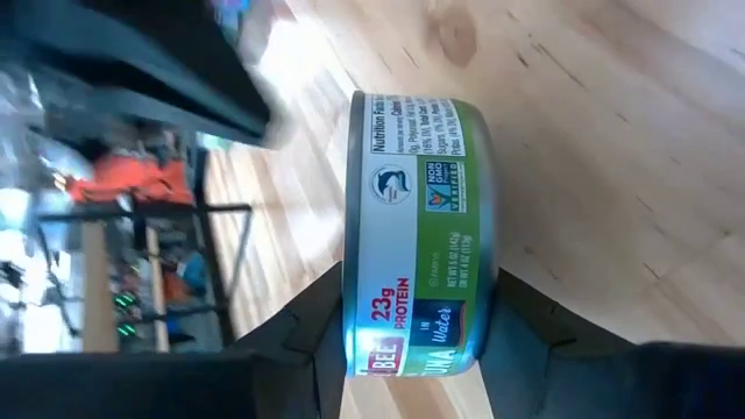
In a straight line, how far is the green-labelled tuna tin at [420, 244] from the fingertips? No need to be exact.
34 mm
